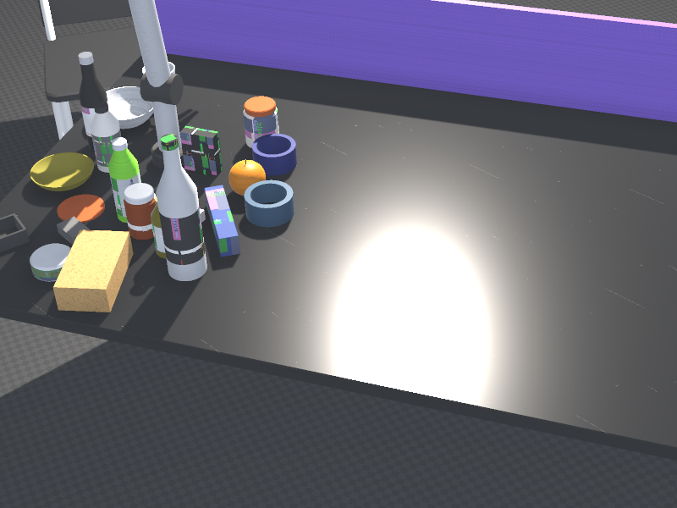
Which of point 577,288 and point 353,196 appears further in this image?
point 353,196

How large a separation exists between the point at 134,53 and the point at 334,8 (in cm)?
130.1

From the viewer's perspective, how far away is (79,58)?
8.164ft

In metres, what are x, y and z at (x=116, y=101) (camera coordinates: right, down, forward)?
(-0.528, -0.363, 2.746)

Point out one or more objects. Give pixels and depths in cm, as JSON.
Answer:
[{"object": "jar", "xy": [260, 118], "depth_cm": 254.1}, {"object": "bottle", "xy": [179, 217], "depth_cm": 214.3}]

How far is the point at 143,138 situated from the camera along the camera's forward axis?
2.655m

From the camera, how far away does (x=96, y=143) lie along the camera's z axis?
98.67 inches

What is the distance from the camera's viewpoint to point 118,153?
2309mm

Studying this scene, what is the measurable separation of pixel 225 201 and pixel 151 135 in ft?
1.299

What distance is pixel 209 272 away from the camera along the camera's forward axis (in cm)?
225.6

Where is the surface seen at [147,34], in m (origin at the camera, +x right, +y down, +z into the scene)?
(-0.386, -0.444, 2.338)

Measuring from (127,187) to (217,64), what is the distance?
710mm

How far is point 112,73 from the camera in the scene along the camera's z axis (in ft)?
12.312

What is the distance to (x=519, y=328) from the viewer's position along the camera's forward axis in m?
2.097

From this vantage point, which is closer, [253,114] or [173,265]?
[173,265]

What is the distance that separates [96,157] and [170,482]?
91.4 centimetres

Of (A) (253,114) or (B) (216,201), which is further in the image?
(A) (253,114)

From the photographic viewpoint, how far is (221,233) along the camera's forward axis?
2.279 m
